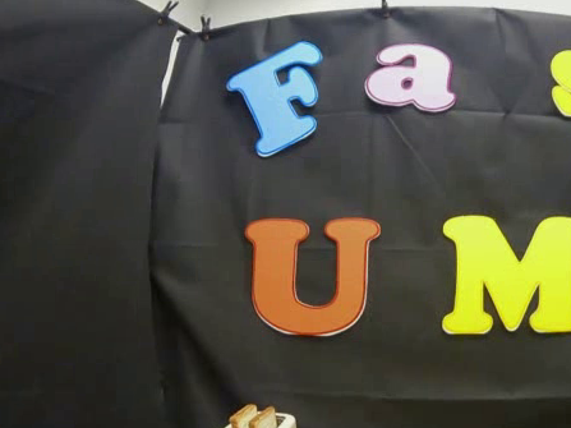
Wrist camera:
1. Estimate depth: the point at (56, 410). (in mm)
The depth of the point at (56, 410) is 657mm.
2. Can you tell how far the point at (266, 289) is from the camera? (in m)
Measured from the camera, the point at (266, 289) is 0.912m away.
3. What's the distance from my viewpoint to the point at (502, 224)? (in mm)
The camera is separated from the point at (502, 224) by 777mm.
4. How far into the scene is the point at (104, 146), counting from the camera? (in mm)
The range from the camera to the point at (104, 146) is 896mm.
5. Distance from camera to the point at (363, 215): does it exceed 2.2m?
no
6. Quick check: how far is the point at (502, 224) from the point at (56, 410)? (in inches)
The actual distance between the point at (502, 224) and the point at (56, 410) is close to 41.3in.
